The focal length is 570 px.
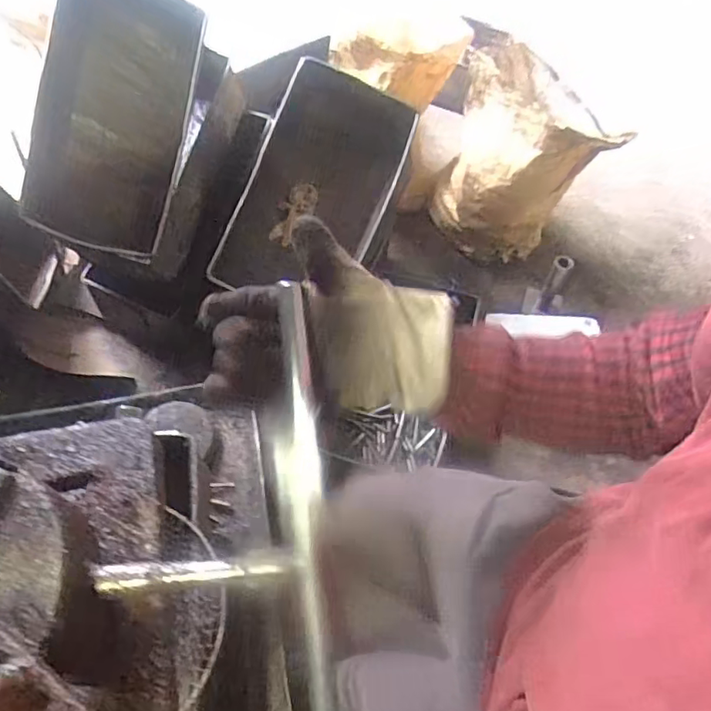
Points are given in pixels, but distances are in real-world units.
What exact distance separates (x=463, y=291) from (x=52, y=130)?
1237 millimetres

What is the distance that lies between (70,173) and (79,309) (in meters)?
0.470

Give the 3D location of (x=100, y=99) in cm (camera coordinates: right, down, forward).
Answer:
(-66.8, -66.7, 150.7)

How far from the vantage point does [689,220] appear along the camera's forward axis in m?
2.135

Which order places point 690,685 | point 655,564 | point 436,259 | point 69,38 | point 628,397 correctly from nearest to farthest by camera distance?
1. point 690,685
2. point 655,564
3. point 628,397
4. point 69,38
5. point 436,259

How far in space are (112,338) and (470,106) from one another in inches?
48.45

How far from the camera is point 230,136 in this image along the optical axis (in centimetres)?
170.8

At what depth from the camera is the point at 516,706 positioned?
0.500m

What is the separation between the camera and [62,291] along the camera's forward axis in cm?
179.5

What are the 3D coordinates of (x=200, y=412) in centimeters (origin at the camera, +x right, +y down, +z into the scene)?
(-30.6, 11.4, 110.7)

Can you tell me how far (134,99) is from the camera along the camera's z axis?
5.155 feet

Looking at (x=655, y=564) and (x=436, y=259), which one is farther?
(x=436, y=259)

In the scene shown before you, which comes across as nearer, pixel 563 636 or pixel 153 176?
pixel 563 636

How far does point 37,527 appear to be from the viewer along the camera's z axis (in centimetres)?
38.8

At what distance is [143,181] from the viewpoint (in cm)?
162.0

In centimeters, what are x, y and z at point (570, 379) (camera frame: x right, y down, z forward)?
(17.9, 2.1, 48.7)

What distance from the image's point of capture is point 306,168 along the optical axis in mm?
1587

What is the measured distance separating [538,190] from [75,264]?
1.453 meters

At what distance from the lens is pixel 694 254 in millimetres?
2130

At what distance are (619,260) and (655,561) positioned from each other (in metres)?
1.951

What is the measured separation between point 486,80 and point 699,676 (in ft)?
5.114

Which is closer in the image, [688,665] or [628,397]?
[688,665]

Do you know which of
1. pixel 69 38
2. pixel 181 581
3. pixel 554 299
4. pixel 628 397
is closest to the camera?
pixel 181 581
